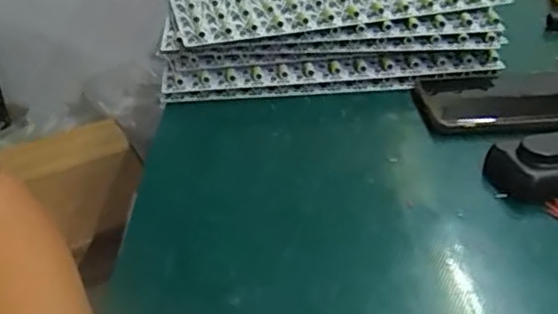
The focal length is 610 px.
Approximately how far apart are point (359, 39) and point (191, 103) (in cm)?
15.4

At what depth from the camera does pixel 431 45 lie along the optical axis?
1.786ft

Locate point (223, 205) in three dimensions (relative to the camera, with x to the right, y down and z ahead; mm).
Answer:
(-37, 33, 412)

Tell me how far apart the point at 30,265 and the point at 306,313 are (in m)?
0.146

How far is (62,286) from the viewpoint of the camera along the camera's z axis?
0.932ft

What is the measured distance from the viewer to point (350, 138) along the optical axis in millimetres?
485

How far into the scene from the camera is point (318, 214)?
1.331 ft

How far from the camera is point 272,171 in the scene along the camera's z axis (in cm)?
44.7

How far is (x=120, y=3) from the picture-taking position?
1537 mm

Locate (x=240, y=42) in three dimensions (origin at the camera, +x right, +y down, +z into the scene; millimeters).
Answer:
(-34, -99, 532)

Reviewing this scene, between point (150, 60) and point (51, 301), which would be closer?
point (51, 301)

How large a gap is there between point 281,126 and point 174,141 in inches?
3.44

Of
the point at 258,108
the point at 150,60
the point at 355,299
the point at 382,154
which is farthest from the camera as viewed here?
the point at 150,60

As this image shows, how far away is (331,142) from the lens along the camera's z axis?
48.0 centimetres

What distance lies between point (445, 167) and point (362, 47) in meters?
0.149

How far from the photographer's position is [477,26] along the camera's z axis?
54.5 cm

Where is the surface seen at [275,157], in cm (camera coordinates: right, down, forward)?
(-0.3, 0.0, 46.4)

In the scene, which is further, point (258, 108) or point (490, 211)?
point (258, 108)

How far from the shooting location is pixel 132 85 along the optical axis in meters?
1.535

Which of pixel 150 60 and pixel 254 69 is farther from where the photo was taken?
pixel 150 60

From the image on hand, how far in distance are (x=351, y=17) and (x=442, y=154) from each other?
0.516 ft

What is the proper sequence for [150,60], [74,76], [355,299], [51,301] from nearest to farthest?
[51,301] → [355,299] → [150,60] → [74,76]

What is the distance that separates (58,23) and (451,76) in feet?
4.487
